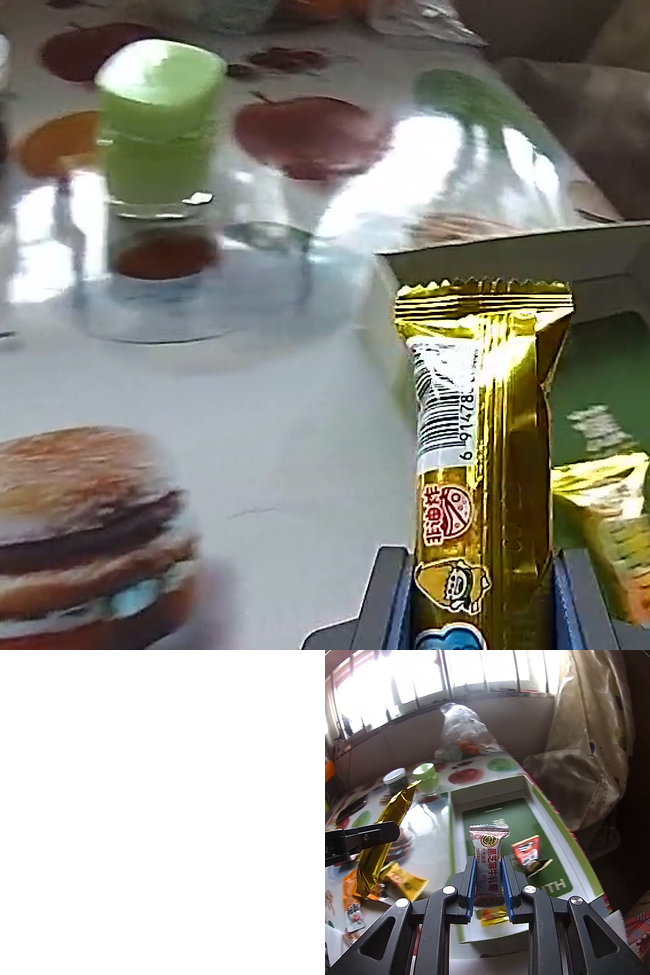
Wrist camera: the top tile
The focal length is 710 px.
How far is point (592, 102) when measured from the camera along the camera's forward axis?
59.0cm

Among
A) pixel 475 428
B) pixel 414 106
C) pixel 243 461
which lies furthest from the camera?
pixel 414 106

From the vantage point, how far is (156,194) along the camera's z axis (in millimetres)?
294

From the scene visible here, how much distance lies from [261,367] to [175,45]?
14.6 centimetres

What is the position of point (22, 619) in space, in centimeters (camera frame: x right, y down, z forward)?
(-9.5, 8.3, 18.5)

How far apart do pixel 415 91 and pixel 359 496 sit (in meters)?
0.279

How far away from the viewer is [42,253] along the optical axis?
28.4 cm

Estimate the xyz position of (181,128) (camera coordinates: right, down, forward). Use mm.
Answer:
(-60, -79, 277)

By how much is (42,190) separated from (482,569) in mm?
281

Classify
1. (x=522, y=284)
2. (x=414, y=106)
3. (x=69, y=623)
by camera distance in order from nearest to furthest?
(x=522, y=284) < (x=69, y=623) < (x=414, y=106)

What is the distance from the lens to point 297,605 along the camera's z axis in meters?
0.202

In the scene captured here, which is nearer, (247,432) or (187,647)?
(187,647)

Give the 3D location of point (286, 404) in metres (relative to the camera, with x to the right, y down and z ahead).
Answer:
(-0.014, 0.028, 0.251)

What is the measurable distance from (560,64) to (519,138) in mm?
297

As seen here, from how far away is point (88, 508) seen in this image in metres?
0.214

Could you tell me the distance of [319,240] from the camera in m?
0.313

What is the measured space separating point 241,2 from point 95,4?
4.43 inches

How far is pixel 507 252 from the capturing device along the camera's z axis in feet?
0.914

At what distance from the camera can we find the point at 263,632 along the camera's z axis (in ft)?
0.639

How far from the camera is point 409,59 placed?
44.7 centimetres

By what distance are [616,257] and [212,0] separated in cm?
30.3

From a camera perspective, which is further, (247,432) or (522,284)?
(247,432)

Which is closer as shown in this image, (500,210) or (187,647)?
(187,647)
